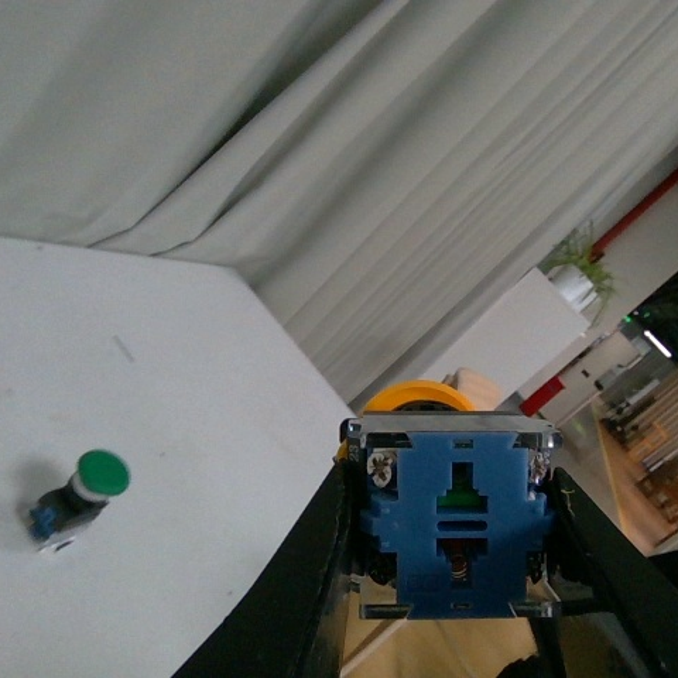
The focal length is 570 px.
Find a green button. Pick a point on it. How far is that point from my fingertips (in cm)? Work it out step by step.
Where the fingertips would meet: pixel (439, 465), depth ≈ 10.2 cm
Green button: pixel (102, 469), depth ≈ 38.8 cm
Ahead = object depth - fingertip depth = 38.8 - 10.2 = 28.6 cm
Right of the fingertips ≈ -20.8 cm
Down from the fingertips ≈ 6.4 cm
Distance = √(ahead² + right² + down²) = √(28.6² + (-20.8)² + 6.4²) = 35.9 cm
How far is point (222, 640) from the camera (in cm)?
6.1
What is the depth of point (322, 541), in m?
0.07
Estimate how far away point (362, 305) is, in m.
1.33
